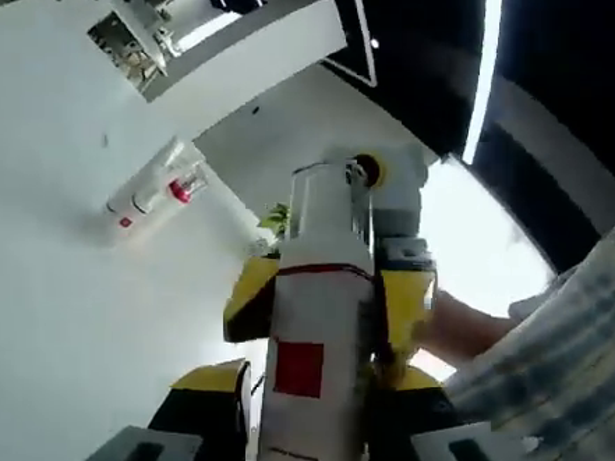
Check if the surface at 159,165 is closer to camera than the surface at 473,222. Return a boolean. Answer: true
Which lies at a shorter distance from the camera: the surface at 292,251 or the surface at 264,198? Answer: the surface at 292,251
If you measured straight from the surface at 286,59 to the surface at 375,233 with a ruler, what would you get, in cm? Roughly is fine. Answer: about 304 cm
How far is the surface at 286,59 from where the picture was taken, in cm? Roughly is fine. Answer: about 265 cm
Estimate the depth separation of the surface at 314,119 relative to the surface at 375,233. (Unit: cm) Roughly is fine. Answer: about 309 cm
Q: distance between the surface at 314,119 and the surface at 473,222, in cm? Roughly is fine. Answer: about 209 cm
